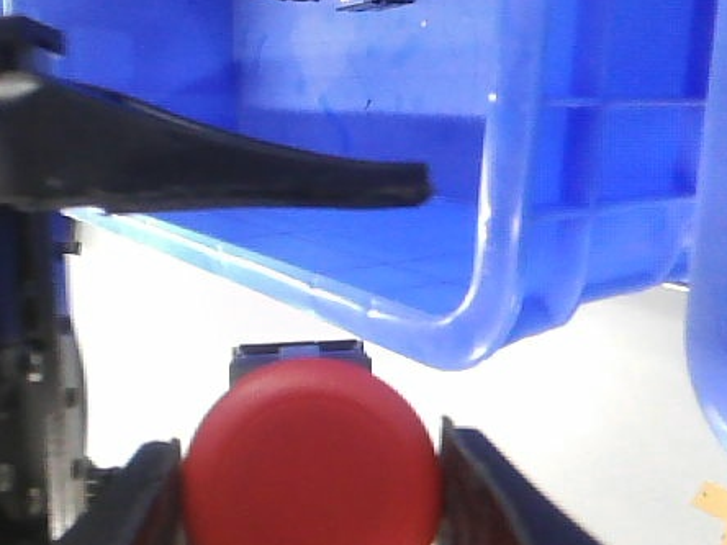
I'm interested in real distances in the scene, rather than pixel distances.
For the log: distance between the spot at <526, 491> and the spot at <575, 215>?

roughly 12.1cm

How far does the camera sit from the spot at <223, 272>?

roughly 30.6cm

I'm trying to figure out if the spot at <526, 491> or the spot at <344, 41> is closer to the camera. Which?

the spot at <526, 491>

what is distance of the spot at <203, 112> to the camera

roughly 58.1cm

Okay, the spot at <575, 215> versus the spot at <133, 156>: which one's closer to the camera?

the spot at <133, 156>

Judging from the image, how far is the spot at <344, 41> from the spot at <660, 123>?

roughly 29.4cm

